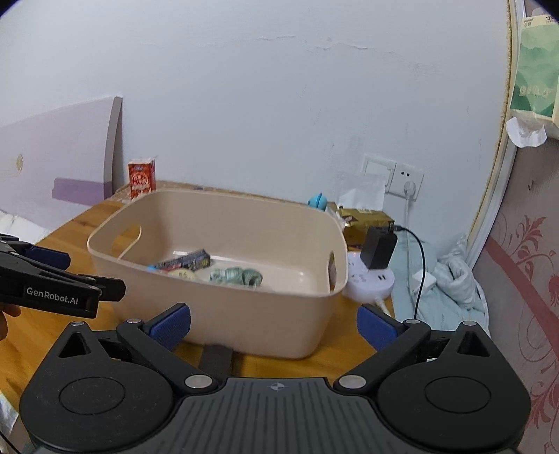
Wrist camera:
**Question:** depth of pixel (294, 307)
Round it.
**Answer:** The camera is 23 cm from pixel (294, 307).

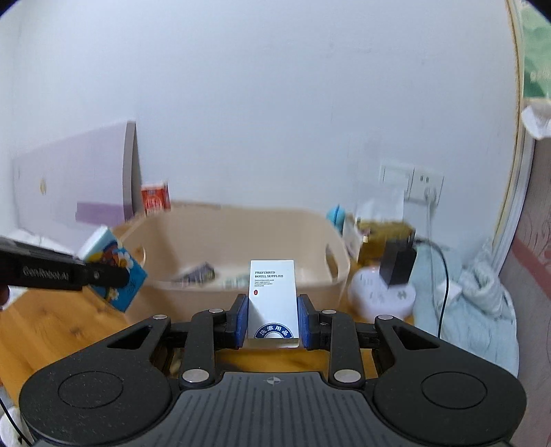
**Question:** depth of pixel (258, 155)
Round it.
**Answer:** The camera is 68 cm from pixel (258, 155).

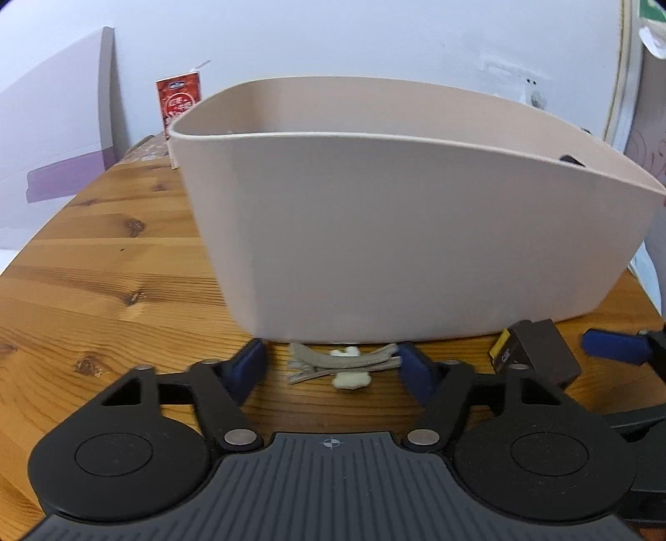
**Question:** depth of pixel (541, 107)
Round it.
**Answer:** The camera is 50 cm from pixel (541, 107).

